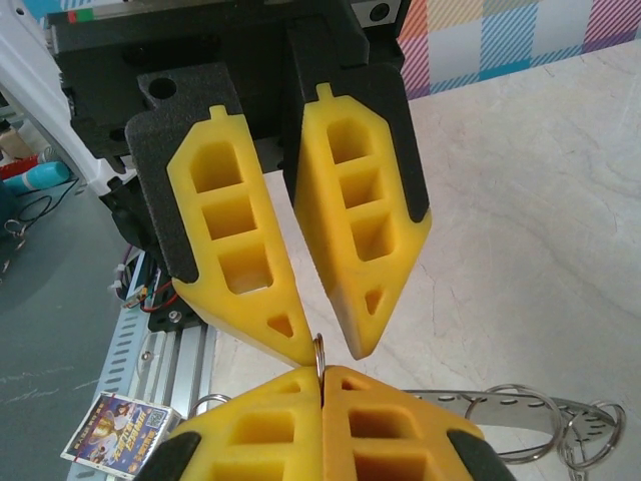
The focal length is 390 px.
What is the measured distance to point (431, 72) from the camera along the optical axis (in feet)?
2.220

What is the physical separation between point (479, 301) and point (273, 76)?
1.069 feet

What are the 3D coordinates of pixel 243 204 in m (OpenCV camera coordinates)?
(-0.016, -0.008, 0.089)

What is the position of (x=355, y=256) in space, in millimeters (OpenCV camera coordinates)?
(9, 3, 94)

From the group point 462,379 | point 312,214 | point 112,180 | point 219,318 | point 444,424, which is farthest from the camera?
point 112,180

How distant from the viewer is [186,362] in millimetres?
403

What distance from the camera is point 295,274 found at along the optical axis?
0.447 metres

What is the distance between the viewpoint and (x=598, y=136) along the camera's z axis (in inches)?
18.94

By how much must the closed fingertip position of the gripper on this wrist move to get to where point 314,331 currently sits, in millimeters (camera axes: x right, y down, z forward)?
(-2, 53, 297)

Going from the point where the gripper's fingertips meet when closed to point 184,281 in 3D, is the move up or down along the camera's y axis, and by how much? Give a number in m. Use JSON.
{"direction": "up", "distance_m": 0.027}

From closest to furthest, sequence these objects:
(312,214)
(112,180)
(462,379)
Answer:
(312,214), (462,379), (112,180)

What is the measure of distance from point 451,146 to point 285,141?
46.5 cm

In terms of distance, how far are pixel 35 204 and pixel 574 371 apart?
826mm

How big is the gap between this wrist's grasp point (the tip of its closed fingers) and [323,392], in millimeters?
16

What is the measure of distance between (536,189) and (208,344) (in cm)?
40.2

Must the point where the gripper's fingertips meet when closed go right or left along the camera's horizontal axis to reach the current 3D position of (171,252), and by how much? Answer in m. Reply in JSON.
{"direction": "left", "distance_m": 0.032}

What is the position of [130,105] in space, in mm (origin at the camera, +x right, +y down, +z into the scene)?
(-47, -35, 100)

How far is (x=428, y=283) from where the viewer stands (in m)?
0.397

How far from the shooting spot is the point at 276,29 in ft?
0.316

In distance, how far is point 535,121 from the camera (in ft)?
1.741

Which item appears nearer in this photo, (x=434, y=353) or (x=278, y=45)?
(x=278, y=45)

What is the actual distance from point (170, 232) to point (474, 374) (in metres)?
0.312

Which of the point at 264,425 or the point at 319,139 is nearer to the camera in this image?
the point at 264,425

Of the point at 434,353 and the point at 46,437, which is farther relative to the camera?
the point at 46,437

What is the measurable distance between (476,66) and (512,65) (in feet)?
0.215

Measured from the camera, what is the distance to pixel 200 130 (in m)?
0.087

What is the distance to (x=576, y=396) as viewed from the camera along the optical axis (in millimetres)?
296
